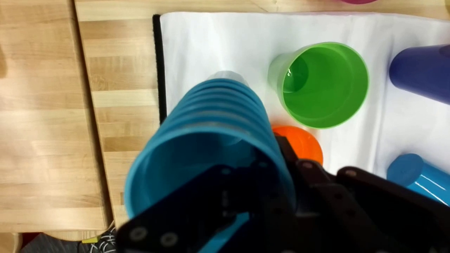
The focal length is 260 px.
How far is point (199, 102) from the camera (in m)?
0.149
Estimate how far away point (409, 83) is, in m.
0.366
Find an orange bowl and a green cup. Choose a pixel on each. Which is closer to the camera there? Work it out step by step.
Orange bowl: at (304, 144), depth: about 41.1 cm
Green cup: at (325, 88), depth: about 34.4 cm
Compare the depths: 34.4 < 41.1
Answer: green cup
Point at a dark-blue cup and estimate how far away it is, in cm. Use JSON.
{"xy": [420, 74], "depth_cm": 33.9}
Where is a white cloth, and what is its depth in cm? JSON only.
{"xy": [218, 39], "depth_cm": 39.2}
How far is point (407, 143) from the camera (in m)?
0.444
